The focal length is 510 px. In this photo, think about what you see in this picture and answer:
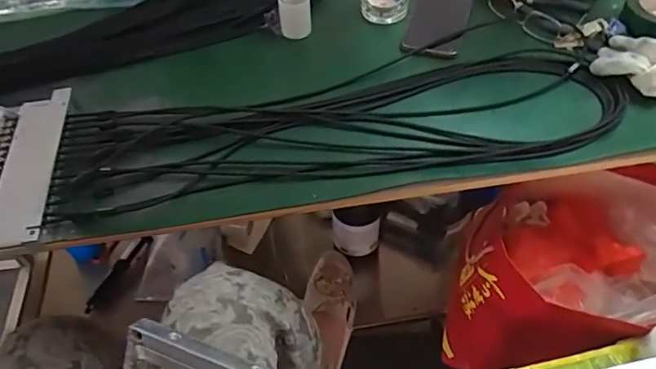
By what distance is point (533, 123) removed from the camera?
575mm

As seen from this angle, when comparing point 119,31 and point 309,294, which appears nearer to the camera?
point 119,31

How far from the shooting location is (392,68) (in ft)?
2.12

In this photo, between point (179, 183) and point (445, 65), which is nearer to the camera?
point (179, 183)

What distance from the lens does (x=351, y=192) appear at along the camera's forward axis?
530 mm

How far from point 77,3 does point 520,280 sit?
2.379 feet

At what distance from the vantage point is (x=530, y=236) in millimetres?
772

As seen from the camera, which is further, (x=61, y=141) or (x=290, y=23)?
(x=290, y=23)

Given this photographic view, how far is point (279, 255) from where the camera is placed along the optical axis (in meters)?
1.02

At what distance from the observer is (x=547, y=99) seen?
600 mm

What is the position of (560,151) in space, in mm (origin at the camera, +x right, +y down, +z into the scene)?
(248, -35, 545)

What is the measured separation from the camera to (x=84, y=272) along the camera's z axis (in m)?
1.01

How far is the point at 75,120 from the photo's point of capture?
0.59 metres

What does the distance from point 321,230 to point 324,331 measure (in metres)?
0.24

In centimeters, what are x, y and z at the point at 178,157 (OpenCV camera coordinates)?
(-16.4, -3.0, 56.0)

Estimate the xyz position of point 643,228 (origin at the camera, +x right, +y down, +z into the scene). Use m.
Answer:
(0.416, 0.058, 0.673)

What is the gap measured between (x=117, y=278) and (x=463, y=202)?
0.66 meters

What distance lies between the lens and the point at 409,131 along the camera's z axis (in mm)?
586

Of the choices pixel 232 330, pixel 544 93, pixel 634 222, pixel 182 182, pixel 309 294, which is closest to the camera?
pixel 232 330

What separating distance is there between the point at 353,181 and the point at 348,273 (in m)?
0.41

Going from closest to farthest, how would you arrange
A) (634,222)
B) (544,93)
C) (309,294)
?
(544,93), (634,222), (309,294)

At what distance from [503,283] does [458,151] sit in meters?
0.21

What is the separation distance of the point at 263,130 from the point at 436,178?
20.4 cm
